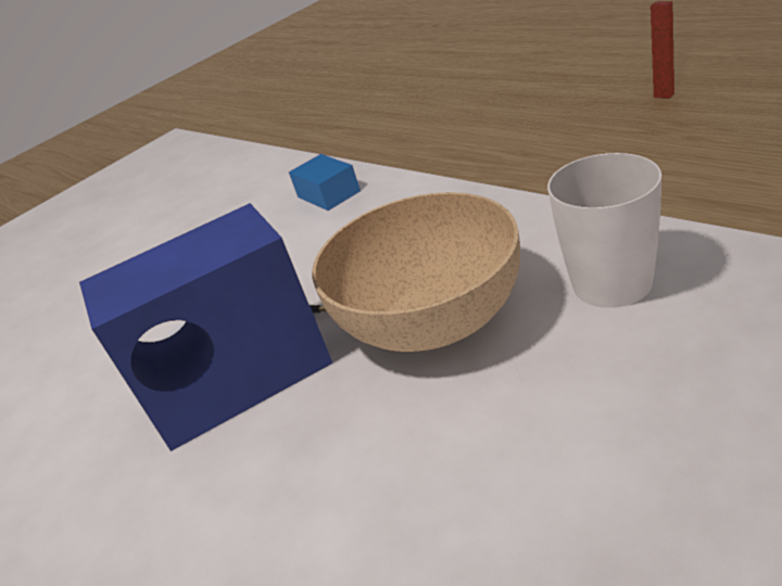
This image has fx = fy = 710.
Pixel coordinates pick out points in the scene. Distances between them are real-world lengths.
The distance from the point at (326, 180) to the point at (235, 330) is 11 in.
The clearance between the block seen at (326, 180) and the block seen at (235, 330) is 7 in.
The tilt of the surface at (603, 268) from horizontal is 84 deg.
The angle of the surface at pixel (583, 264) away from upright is 6 deg.
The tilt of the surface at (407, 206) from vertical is 2 deg.
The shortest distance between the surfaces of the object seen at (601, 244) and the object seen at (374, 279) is 1 in.
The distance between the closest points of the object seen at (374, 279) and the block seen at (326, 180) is 6 in.
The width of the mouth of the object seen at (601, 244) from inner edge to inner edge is 3 in.
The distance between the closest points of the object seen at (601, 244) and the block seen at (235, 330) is 7 in.
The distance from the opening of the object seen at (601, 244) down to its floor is 3 in.
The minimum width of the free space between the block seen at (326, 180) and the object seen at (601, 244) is 11 in.
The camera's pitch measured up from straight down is 55 deg.
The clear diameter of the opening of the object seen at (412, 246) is 6 in.
